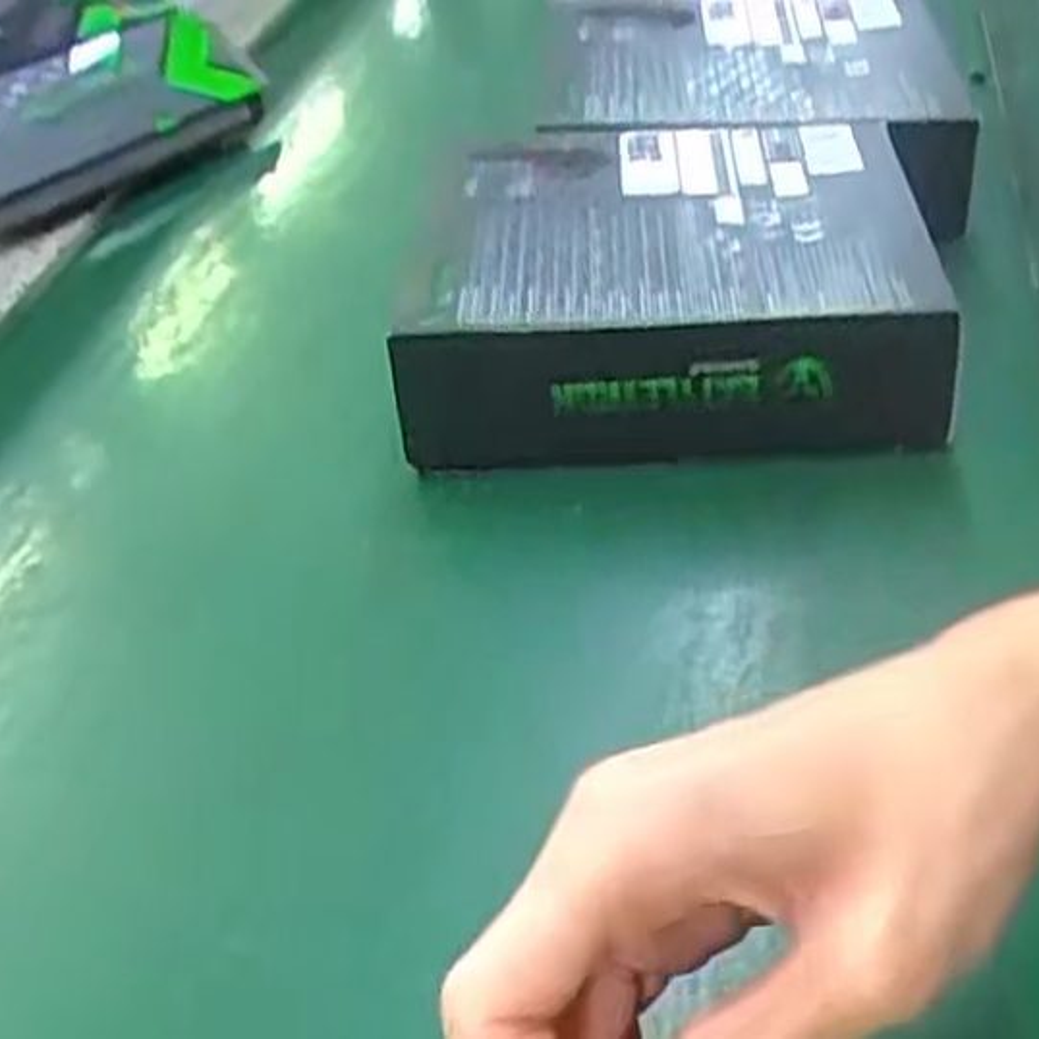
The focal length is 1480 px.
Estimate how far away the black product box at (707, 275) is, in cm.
55.0
